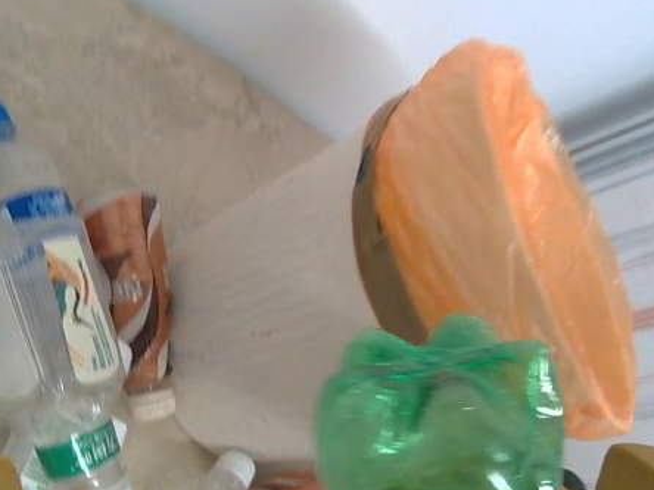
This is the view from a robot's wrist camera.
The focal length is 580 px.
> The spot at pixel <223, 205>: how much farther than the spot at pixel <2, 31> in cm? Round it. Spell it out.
Sixteen centimetres.
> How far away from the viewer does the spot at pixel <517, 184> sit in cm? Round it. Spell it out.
Thirty centimetres.
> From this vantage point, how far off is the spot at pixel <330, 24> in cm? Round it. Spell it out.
Sixty-eight centimetres.
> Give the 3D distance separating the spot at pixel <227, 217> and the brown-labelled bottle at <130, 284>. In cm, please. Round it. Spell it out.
Nine centimetres.
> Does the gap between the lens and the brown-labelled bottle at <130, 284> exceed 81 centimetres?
Nope.
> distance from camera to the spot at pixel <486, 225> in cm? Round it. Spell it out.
Twenty-nine centimetres.
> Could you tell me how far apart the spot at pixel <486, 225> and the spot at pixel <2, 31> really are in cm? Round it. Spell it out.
Thirty-nine centimetres.
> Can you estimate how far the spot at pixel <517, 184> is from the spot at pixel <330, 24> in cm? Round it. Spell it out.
Forty-six centimetres.
